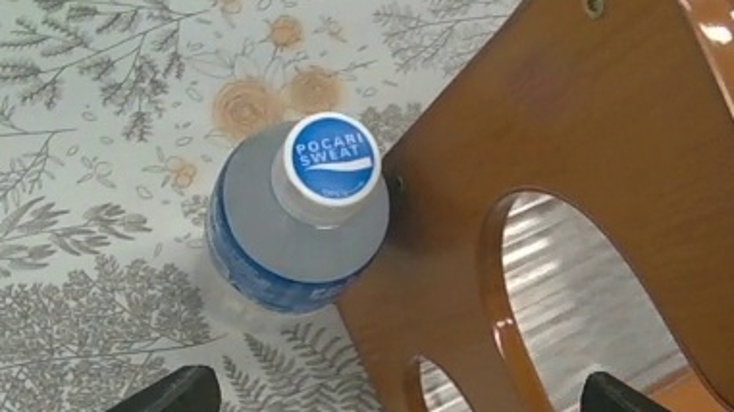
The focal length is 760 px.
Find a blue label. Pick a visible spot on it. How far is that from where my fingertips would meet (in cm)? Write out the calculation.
Where the fingertips would meet: pixel (394, 385), depth: about 14.9 cm
Blue label: pixel (332, 151), depth: about 22.0 cm
Ahead = object depth - fingertip depth = 22.0 - 14.9 = 7.1 cm
Right of the fingertips: about -1.9 cm
Down from the fingertips: about -5.9 cm
Straight-line distance = sqrt(ahead^2 + right^2 + down^2) = sqrt(7.1^2 + (-1.9)^2 + (-5.9)^2) = 9.4 cm
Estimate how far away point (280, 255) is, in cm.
24.9
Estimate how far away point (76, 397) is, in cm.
37.9
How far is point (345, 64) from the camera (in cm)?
44.9
